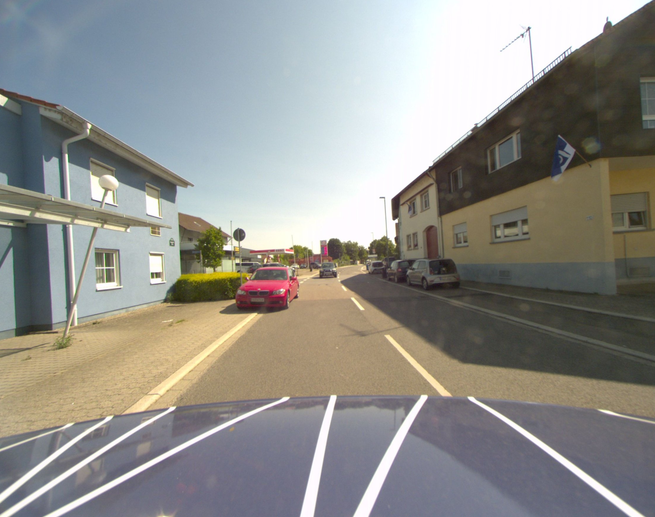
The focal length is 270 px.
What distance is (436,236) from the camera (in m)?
18.8

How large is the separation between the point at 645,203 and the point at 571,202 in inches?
125

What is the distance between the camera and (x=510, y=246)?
11.5 meters

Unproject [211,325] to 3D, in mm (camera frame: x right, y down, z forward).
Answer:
(-3267, 1882, 7641)

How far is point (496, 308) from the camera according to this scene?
26.8 ft

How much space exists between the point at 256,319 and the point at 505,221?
1141 cm

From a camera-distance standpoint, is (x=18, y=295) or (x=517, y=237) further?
(x=517, y=237)

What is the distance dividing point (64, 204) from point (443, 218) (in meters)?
17.5

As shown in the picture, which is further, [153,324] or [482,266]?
[482,266]

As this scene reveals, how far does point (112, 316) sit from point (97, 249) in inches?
86.9

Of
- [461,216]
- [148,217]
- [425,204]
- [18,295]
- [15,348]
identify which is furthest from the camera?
[425,204]

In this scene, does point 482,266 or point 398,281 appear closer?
point 482,266

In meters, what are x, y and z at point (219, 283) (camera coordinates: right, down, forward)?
(-4.78, 1.13, 12.06)

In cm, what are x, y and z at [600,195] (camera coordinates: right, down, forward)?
(822, -189, 787)

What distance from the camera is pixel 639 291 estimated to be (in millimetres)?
8700

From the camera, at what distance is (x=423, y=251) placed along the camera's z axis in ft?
67.7

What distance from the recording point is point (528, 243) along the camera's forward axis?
10527 millimetres

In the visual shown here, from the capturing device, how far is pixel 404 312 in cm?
846

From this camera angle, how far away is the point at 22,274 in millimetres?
6844

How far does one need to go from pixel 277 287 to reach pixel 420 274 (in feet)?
24.5

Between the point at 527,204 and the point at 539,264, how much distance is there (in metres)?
2.43

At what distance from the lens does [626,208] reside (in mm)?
9328

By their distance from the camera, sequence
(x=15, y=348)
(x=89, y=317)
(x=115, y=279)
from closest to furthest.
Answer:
(x=15, y=348) < (x=89, y=317) < (x=115, y=279)
